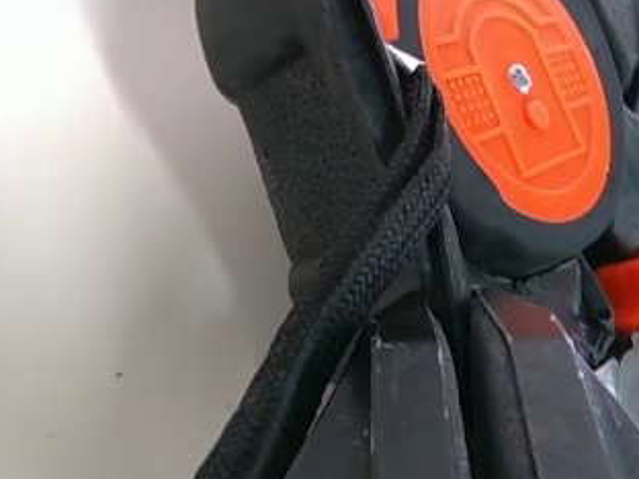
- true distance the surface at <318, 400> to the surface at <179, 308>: 2.4 in
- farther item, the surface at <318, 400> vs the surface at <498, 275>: The surface at <498, 275>
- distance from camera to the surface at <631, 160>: 6.1 in
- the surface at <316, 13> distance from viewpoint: 3.9 in
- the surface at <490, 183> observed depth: 4.4 in
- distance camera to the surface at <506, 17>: 5.0 in
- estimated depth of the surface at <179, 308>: 5.2 in
